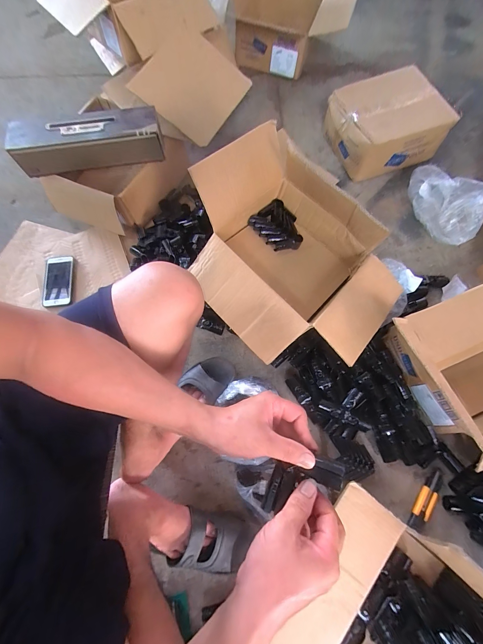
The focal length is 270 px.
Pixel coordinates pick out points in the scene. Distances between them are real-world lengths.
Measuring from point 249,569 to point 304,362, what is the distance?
49.4 centimetres

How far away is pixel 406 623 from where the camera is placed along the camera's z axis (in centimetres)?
50.4

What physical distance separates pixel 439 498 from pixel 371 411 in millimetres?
245

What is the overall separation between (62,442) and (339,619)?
55.7cm

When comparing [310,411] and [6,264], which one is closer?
[310,411]

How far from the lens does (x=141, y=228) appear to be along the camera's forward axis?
0.863 meters

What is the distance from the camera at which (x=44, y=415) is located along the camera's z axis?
0.386 metres

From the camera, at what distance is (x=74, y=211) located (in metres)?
0.901

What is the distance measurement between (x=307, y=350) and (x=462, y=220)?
0.641 m

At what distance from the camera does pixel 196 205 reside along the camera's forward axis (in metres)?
0.858

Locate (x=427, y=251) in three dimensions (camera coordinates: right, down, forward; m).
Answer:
(0.618, -0.233, 0.888)

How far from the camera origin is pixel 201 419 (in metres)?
0.328

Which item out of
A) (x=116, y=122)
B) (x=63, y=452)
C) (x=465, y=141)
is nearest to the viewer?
(x=63, y=452)

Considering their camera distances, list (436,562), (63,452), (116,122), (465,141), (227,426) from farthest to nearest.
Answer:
1. (465,141)
2. (116,122)
3. (436,562)
4. (63,452)
5. (227,426)

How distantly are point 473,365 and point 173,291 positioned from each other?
2.667ft

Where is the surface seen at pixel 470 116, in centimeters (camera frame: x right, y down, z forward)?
(100.9, -90.8, 118.0)

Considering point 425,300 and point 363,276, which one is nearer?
point 363,276

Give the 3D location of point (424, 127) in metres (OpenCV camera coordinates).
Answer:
(0.613, -0.651, 0.895)

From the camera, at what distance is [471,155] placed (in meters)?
1.042

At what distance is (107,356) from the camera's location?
331 mm

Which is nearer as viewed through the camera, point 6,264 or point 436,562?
point 436,562

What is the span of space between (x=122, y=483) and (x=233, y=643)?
43.7cm

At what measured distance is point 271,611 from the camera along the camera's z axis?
0.232m
